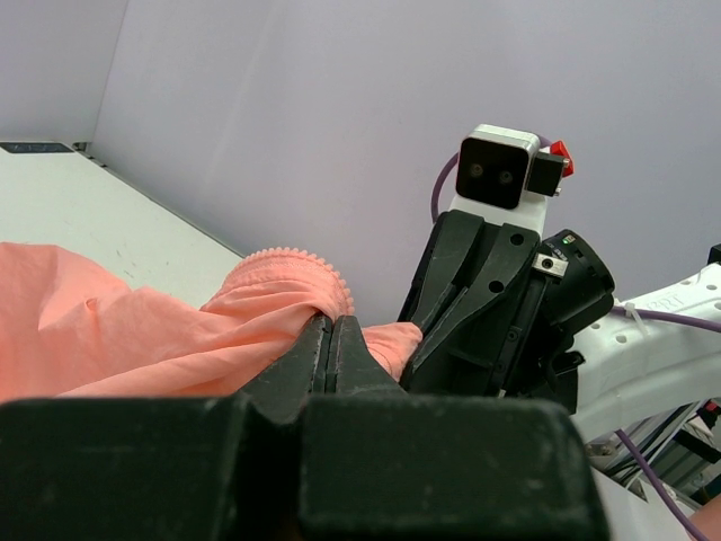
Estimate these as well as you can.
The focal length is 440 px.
the spot at (364,103) depth (from camera):
651 millimeters
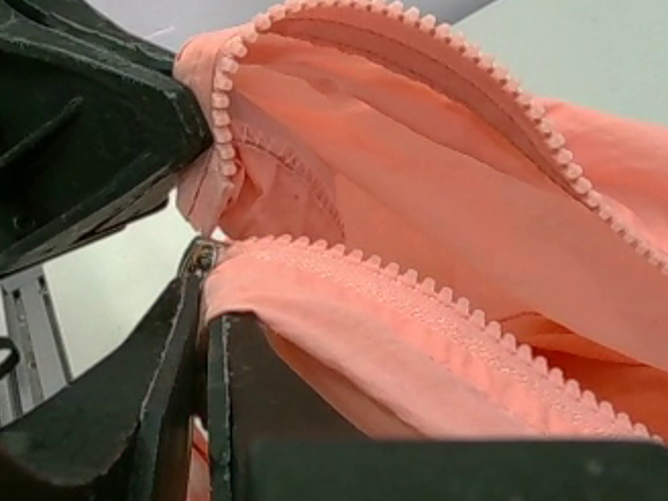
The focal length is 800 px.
the spot at (192,412) depth (from camera):
85 millimeters
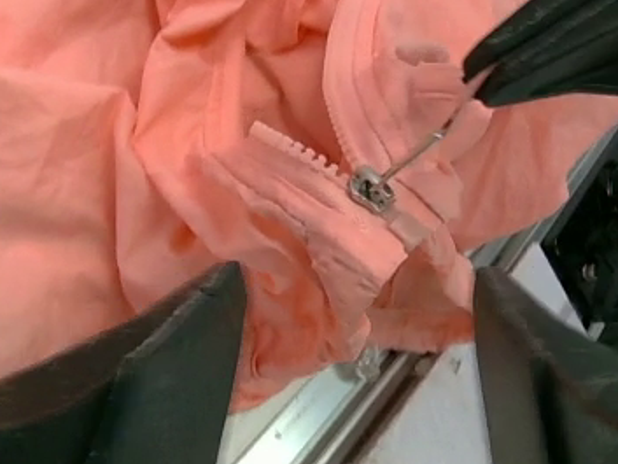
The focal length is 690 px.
the spot at (541,195) depth (from camera):
301 millimeters
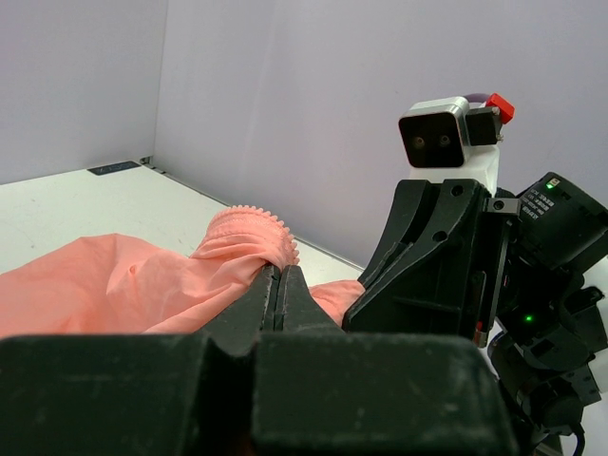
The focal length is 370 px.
the spot at (545,422) depth (from camera):
335 millimeters
